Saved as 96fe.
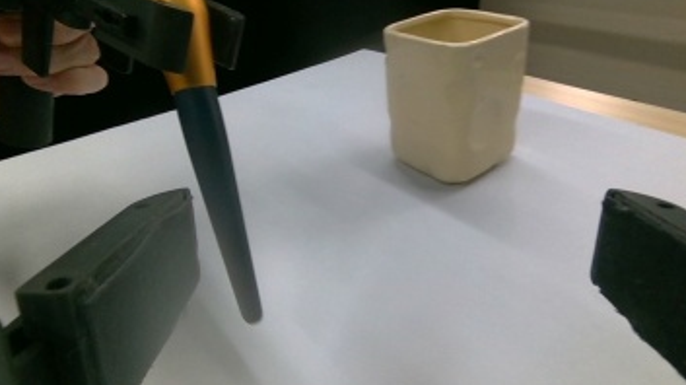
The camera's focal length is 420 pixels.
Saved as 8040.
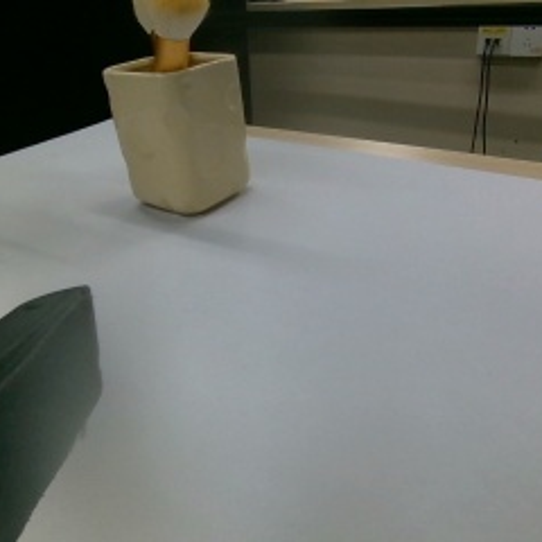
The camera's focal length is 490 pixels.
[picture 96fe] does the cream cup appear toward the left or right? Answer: right
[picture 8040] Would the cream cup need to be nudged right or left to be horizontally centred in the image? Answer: right
